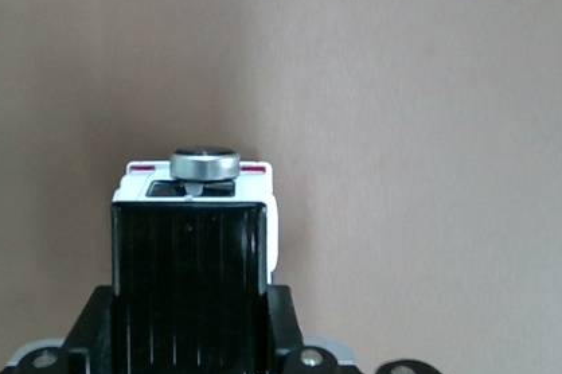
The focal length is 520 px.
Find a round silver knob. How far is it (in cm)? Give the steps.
Location: (199, 163)
Edge pixels: (170, 164), (238, 164)
Span in pixels = 238 − 170 = 68 px
Actual span ≈ 2.0 cm
Distance from the camera = focal length × actual span ÷ span in pixels = 520 × 2.0 ÷ 68 = 15.3 cm
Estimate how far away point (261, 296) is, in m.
0.140
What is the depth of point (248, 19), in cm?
18.2
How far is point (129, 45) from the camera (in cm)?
18.3
